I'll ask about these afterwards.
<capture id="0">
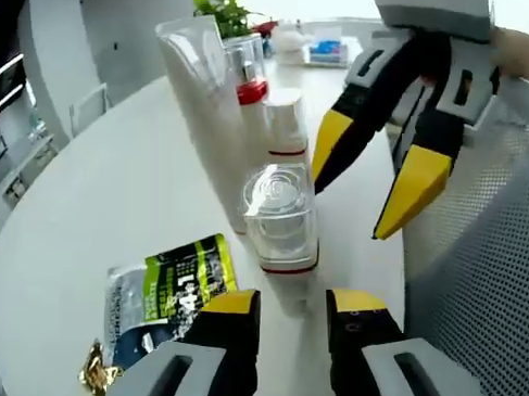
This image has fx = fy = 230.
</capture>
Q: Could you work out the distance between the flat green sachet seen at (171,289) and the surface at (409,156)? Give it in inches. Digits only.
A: 8.2
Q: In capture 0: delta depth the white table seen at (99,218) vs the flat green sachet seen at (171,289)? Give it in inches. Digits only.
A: 4.1
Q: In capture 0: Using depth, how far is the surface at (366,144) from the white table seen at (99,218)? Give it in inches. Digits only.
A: 14.5
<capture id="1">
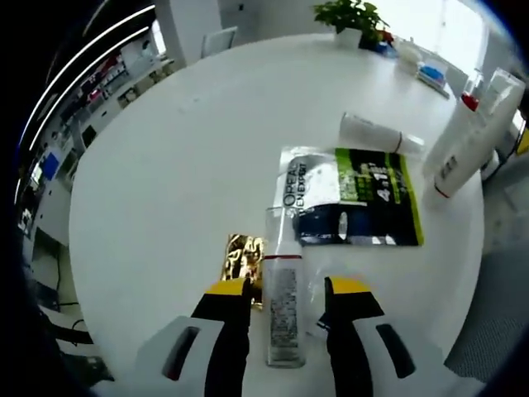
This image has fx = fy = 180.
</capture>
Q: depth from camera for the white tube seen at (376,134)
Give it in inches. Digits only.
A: 7.2
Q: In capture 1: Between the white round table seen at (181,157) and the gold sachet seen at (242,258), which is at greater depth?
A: white round table
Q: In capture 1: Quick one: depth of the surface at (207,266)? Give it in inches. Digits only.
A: 5.7
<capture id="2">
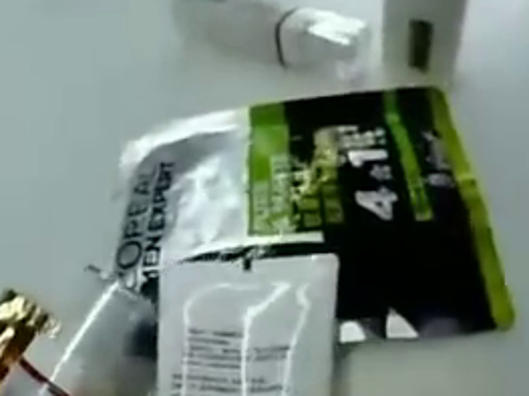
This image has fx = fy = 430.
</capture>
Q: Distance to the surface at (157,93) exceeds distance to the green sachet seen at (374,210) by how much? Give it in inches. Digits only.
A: 2.7
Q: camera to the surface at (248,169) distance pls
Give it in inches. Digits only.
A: 7.1
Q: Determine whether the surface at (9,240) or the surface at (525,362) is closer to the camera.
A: surface at (525,362)
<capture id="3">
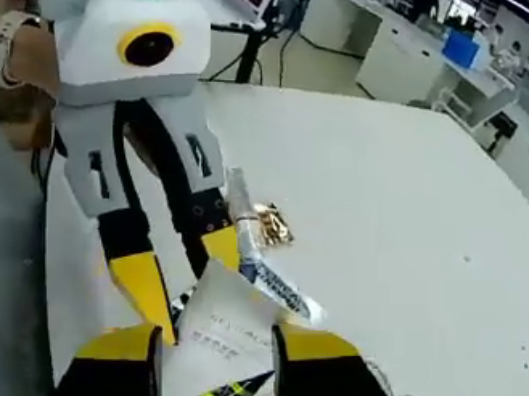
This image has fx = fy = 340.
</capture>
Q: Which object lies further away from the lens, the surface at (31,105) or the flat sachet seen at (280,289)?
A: surface at (31,105)
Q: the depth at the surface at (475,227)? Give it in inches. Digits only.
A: 22.9
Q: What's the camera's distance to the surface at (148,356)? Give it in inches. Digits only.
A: 3.3
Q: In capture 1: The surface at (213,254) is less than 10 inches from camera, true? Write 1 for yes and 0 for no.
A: 1
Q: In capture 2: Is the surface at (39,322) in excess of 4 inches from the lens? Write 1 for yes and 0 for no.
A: 1
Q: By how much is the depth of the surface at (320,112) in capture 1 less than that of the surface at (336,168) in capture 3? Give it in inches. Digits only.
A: 11.8
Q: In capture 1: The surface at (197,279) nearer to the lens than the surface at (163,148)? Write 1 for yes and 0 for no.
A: 1
